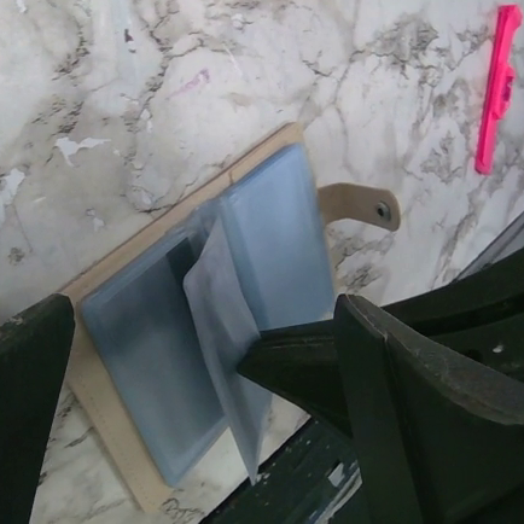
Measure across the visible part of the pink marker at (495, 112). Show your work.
Real span ≈ 16.2 cm
Opposite edges: (486, 174), (512, 5)
Apparent span = √((512 − 486)² + (174 − 5)²) = 171 px
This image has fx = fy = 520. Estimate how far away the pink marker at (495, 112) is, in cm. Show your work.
Distance from the camera = focal length × real span / apparent span = 520 × 16.2 / 171 = 49.3 cm
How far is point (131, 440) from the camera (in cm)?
20.2
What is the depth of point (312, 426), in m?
0.306
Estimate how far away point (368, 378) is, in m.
0.116
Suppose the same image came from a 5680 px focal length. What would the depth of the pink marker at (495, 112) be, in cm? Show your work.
Distance from the camera = focal length × real span / apparent span = 5680 × 16.2 / 171 = 538.1 cm
